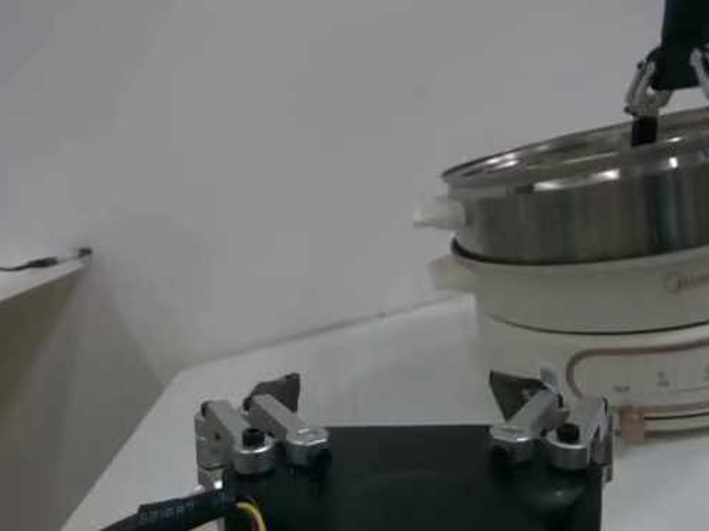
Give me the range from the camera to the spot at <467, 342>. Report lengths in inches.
Maybe 23 in.
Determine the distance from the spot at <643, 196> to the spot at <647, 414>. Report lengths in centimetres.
roughly 16 cm
